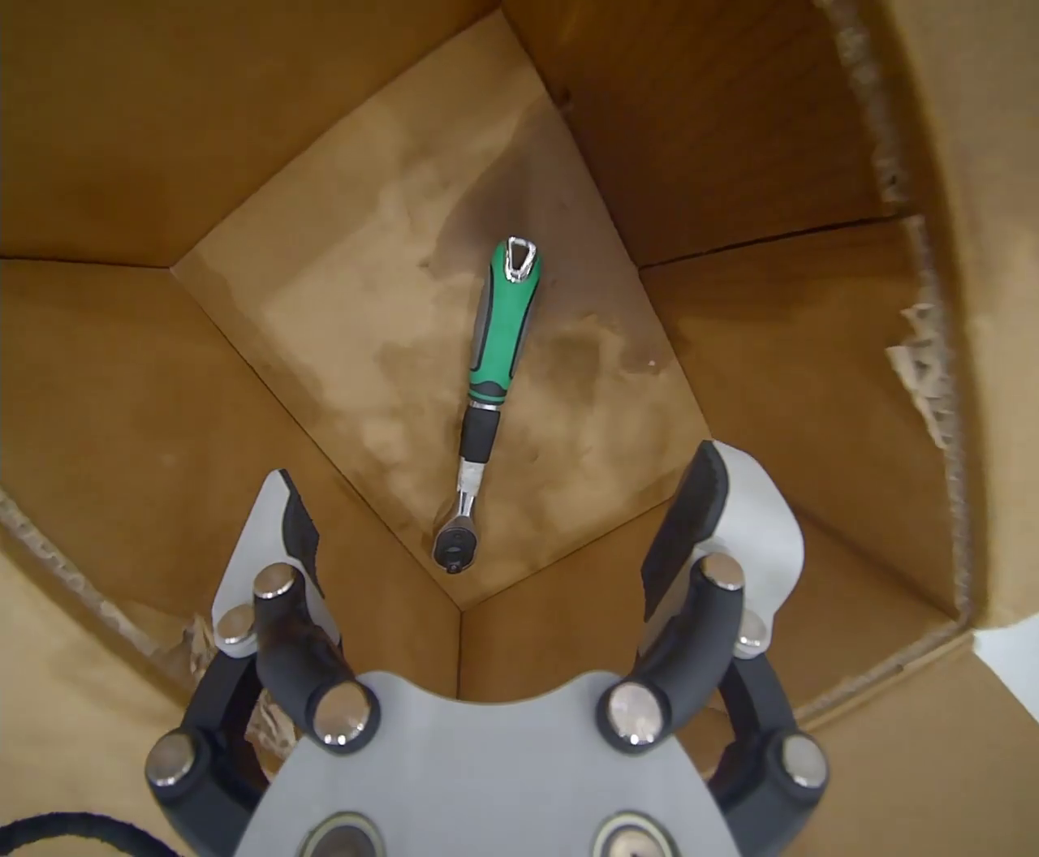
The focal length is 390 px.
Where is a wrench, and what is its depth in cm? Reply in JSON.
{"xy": [487, 383], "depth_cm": 21.7}
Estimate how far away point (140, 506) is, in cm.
12.8
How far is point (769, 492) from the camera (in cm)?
8.5
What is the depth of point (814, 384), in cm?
13.6
